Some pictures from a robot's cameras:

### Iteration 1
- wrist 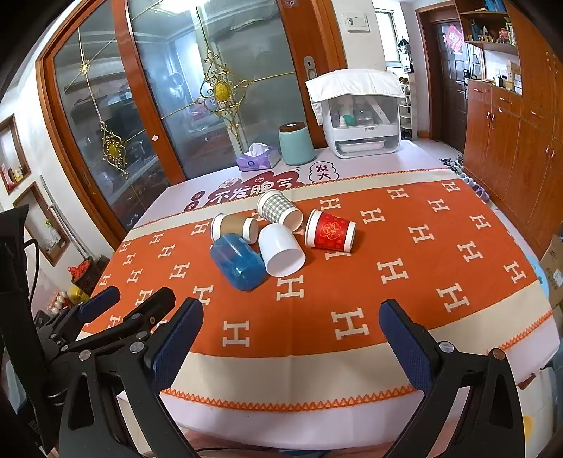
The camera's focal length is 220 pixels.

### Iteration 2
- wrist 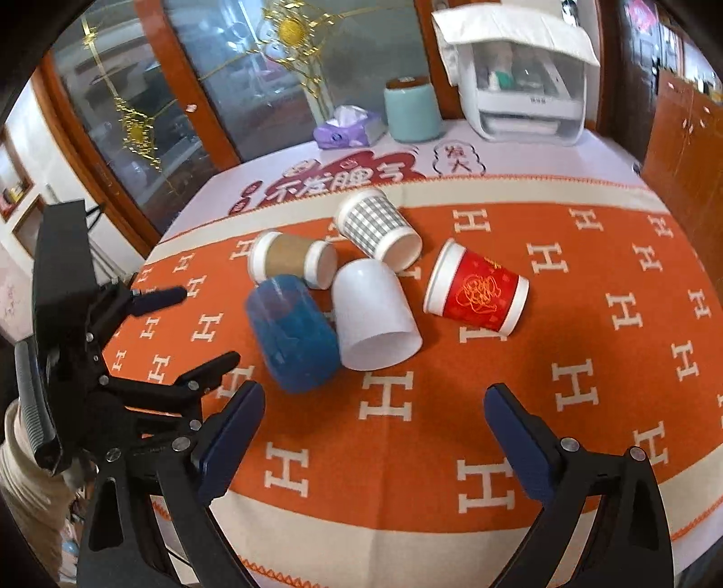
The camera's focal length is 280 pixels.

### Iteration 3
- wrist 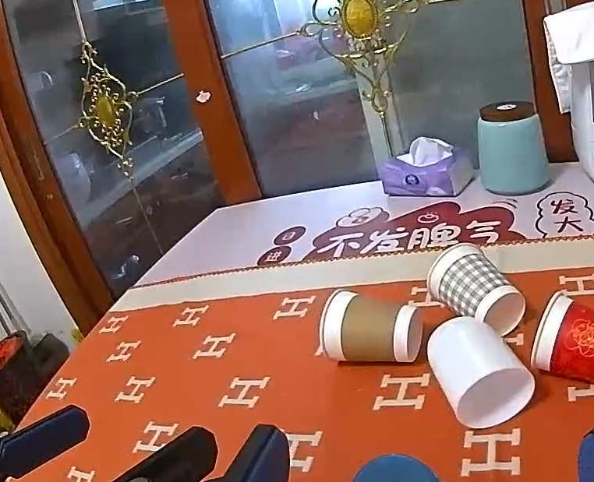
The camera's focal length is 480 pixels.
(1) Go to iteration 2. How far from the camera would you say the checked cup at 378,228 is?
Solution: 10.7 inches
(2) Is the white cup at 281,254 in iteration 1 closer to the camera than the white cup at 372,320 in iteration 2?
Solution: No
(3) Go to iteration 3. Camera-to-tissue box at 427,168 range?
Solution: 30.5 inches
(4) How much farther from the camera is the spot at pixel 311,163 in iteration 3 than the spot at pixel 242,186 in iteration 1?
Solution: 13.1 inches
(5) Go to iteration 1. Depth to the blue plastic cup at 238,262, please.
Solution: 13.9 inches
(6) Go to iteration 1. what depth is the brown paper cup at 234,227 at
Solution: 16.6 inches
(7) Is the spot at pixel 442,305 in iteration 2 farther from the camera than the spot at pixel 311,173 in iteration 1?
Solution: No
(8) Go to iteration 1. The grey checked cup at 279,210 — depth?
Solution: 16.9 inches
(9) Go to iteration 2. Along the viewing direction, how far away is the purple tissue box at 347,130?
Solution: 19.7 inches
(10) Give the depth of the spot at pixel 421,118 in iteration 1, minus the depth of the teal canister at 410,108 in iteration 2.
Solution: 84.1 inches
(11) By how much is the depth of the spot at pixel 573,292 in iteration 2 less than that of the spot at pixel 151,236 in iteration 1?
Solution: 14.0 inches
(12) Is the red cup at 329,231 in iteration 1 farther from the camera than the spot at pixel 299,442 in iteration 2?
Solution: Yes
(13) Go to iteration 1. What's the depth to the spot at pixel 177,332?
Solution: 3.3 inches
